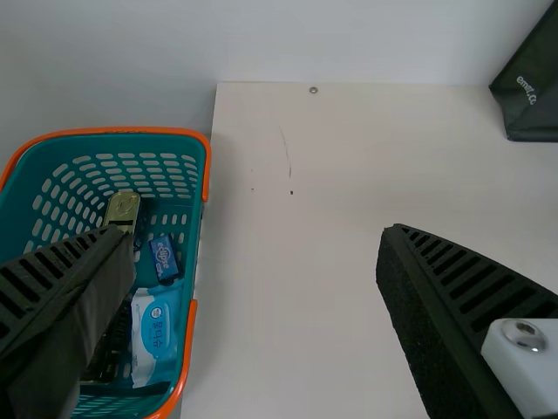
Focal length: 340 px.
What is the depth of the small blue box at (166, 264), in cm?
59.3
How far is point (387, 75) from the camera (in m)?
0.583
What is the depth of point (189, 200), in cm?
62.0
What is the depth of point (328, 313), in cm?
42.5
